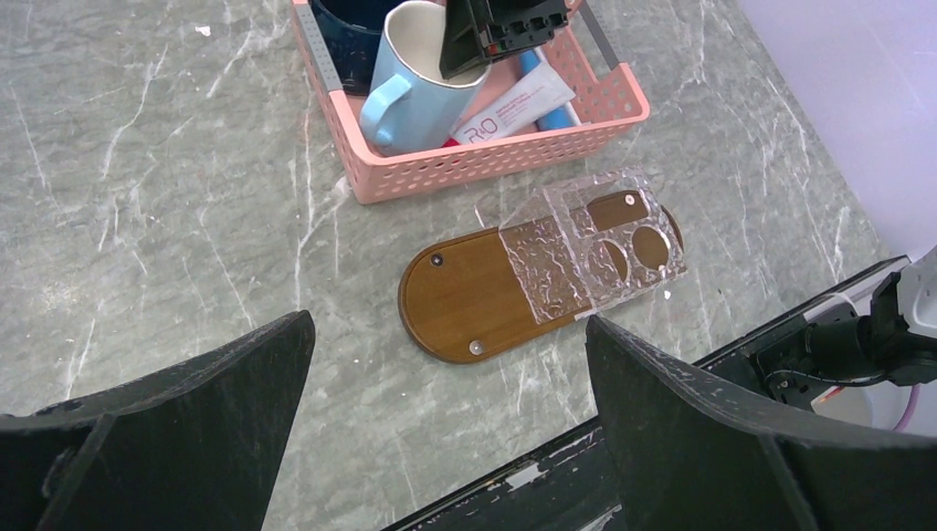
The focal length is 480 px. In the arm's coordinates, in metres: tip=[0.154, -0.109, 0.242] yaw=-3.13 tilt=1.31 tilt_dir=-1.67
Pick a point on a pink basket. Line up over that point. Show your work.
Pink basket: pixel (610, 104)
Where the gripper would land: (342, 406)
Error right in the picture ≈ 0.227 m
Error up in the picture ≈ 0.303 m
Picture right, in the arm's axes = (cos(yaw), sin(yaw)) = (cos(-3.13), sin(-3.13)) = (-1.000, -0.012)
Picture up, in the arm's axes = (-sin(yaw), cos(yaw)) = (0.012, -1.000)
Move = error right × picture right + error up × picture up = 0.227 × (-1.000, -0.012) + 0.303 × (0.012, -1.000) = (-0.223, -0.306) m
New position = tip + move = (0.154, -0.109) + (-0.223, -0.306) = (-0.069, -0.415) m
Length of the move = √((-0.223)² + (-0.306)²) = 0.379 m
Already lined up (within 0.02 m)? 0.379 ≥ 0.02, so no
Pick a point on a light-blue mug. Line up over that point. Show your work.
Light-blue mug: pixel (418, 102)
Where the gripper would land: (342, 406)
Error right in the picture ≈ 0.015 m
Error up in the picture ≈ 0.197 m
Picture right, in the arm's axes = (cos(yaw), sin(yaw)) = (cos(-3.13), sin(-3.13)) = (-1.000, -0.012)
Picture up, in the arm's axes = (-sin(yaw), cos(yaw)) = (0.012, -1.000)
Move = error right × picture right + error up × picture up = 0.015 × (-1.000, -0.012) + 0.197 × (0.012, -1.000) = (-0.013, -0.197) m
New position = tip + move = (0.154, -0.109) + (-0.013, -0.197) = (0.141, -0.306) m
Length of the move = √((-0.013)² + (-0.197)²) = 0.197 m
Already lined up (within 0.02 m)? 0.197 ≥ 0.02, so no
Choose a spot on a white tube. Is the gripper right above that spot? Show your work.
White tube: pixel (538, 93)
Where the gripper would land: (342, 406)
Error right in the picture ≈ 0.147 m
Error up in the picture ≈ 0.297 m
Picture right, in the arm's axes = (cos(yaw), sin(yaw)) = (cos(-3.13), sin(-3.13)) = (-1.000, -0.012)
Picture up, in the arm's axes = (-sin(yaw), cos(yaw)) = (0.012, -1.000)
Move = error right × picture right + error up × picture up = 0.147 × (-1.000, -0.012) + 0.297 × (0.012, -1.000) = (-0.143, -0.299) m
New position = tip + move = (0.154, -0.109) + (-0.143, -0.299) = (0.011, -0.408) m
Length of the move = √((-0.143)² + (-0.299)²) = 0.331 m
Lined up (within 0.02 m)? 0.331 ≥ 0.02, so no
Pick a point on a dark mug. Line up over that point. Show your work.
Dark mug: pixel (359, 33)
Where the gripper would land: (342, 406)
Error right in the picture ≈ -0.030 m (as if seen from straight overhead; perspective puts the point's pixel right of the landing spot)
Error up in the picture ≈ 0.263 m
Picture right, in the arm's axes = (cos(yaw), sin(yaw)) = (cos(-3.13), sin(-3.13)) = (-1.000, -0.012)
Picture up, in the arm's axes = (-sin(yaw), cos(yaw)) = (0.012, -1.000)
Move = error right × picture right + error up × picture up = -0.030 × (-1.000, -0.012) + 0.263 × (0.012, -1.000) = (0.033, -0.263) m
New position = tip + move = (0.154, -0.109) + (0.033, -0.263) = (0.187, -0.372) m
Length of the move = √(0.033² + (-0.263)²) = 0.265 m
Already lined up (within 0.02 m)? 0.265 ≥ 0.02, so no
